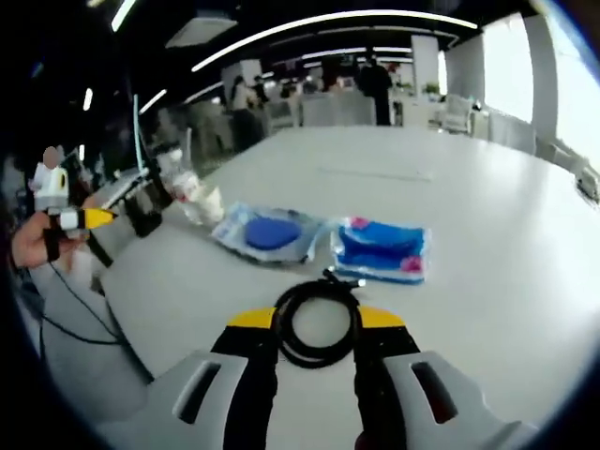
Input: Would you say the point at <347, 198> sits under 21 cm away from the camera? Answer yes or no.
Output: No
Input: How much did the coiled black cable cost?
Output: The photo can't show that.
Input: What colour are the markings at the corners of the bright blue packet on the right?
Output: Pink
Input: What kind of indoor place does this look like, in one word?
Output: Office
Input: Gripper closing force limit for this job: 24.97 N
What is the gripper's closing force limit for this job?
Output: 24.97 N
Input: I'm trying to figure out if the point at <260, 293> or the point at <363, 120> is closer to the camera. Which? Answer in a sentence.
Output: The point at <260, 293> is nearer.
